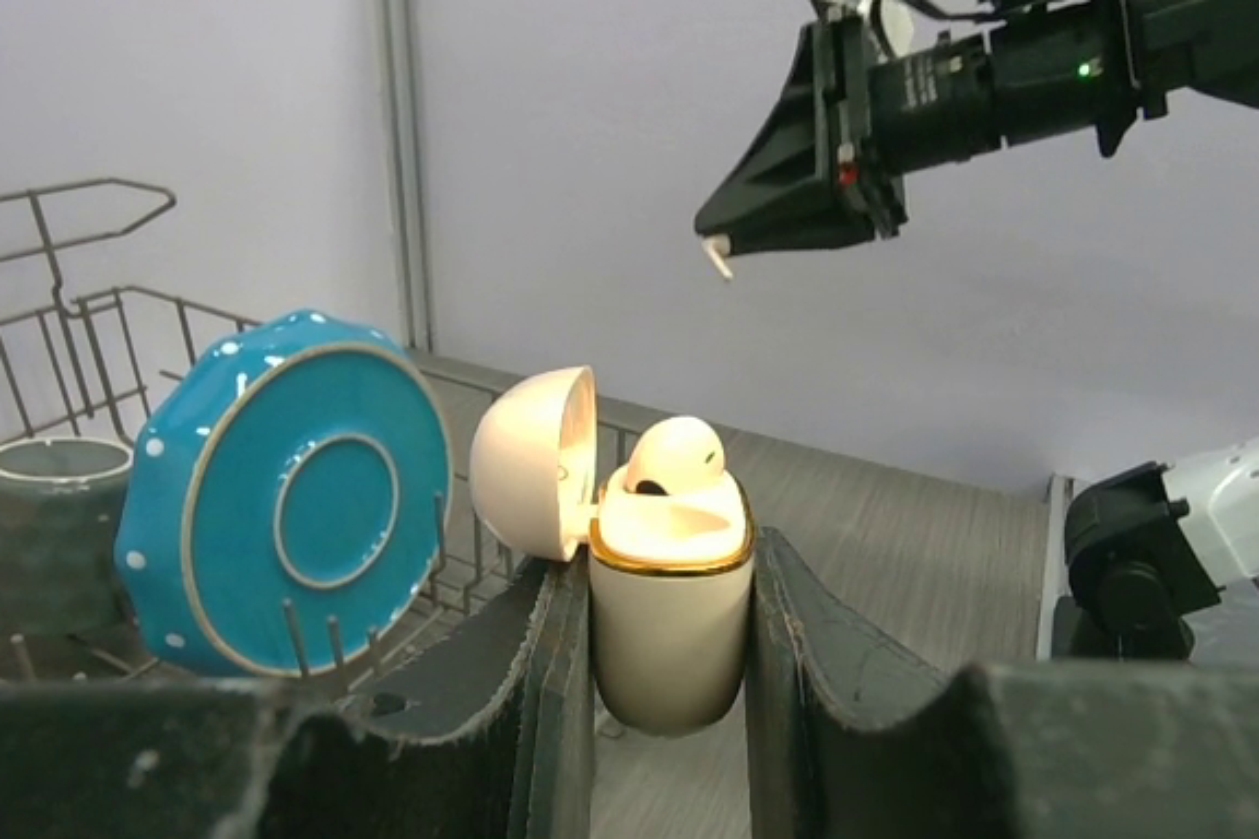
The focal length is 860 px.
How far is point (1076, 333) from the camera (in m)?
0.74
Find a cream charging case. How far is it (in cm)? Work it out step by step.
Pixel: (672, 558)
Endpoints: (526, 378), (737, 692)
Apparent size = √((737 − 526)² + (692 − 378)²) = 378 px
Actual size ≈ 5.2 cm
Depth = focal length × actual size / apparent size = 860 × 5.2 / 378 = 11.8 cm
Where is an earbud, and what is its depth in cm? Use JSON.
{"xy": [676, 459], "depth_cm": 12.7}
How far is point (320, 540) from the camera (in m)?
0.43
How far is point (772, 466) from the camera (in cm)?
79.0
